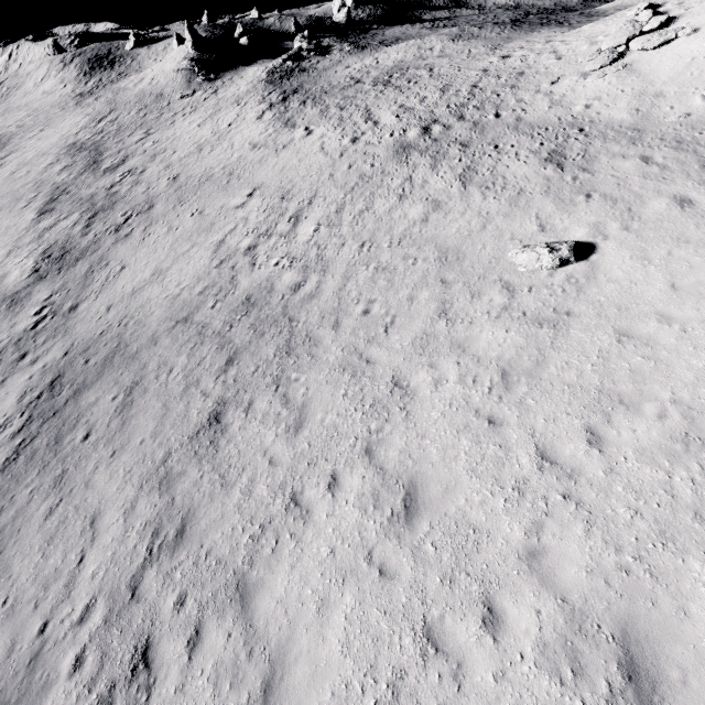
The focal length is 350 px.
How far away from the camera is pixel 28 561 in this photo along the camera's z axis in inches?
366

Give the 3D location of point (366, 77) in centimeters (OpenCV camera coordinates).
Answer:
(125, -2497, 3203)

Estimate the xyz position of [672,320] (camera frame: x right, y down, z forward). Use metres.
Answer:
(8.08, -0.82, 8.90)

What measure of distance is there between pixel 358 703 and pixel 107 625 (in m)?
5.91

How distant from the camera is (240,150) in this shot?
2605cm

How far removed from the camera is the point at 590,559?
619 cm

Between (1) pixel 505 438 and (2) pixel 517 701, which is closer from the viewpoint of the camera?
(2) pixel 517 701

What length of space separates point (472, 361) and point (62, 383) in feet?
50.4

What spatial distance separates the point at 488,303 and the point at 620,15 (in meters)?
25.3

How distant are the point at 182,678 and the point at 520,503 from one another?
7492mm

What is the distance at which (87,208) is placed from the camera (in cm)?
2480

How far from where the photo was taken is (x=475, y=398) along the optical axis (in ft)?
30.0

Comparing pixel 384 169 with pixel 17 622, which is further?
pixel 384 169

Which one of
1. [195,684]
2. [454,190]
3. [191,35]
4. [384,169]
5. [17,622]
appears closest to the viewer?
[195,684]

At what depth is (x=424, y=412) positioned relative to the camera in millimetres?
9375

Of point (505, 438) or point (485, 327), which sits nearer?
point (505, 438)

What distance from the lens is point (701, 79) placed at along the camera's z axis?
48.4ft

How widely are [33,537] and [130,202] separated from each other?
21.9 metres

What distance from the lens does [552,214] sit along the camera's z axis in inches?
518

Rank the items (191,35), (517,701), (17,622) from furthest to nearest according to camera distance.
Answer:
(191,35) > (17,622) > (517,701)

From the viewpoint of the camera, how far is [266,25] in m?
67.9

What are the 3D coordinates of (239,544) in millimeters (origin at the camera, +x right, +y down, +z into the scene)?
(-2705, 4605, 8445)

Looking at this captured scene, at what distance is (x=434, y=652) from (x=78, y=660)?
7511mm
